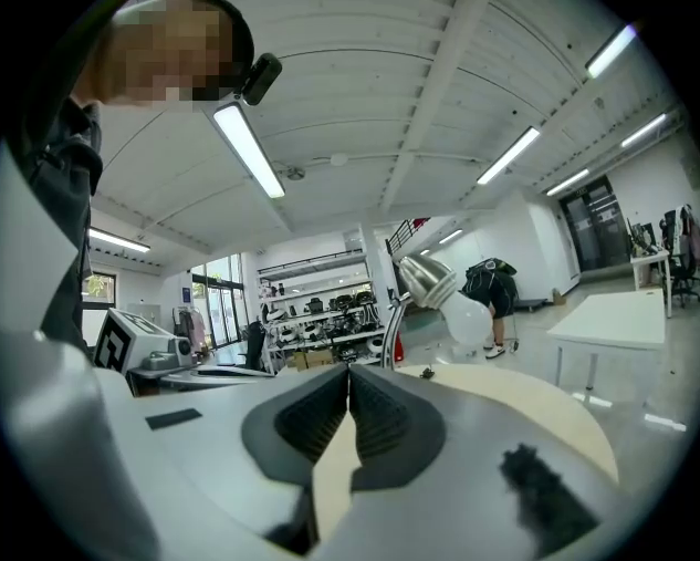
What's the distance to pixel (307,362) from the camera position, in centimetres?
Maybe 237.8 cm.
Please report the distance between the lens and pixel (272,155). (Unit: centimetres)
Roughly 155.4 cm.
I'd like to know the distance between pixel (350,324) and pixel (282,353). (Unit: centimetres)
It comes to 145.9 cm.
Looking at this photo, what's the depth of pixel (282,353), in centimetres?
Roughly 289.2 cm.
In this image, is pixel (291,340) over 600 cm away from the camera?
no
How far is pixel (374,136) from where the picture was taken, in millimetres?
The camera is 1578 mm from pixel (374,136).
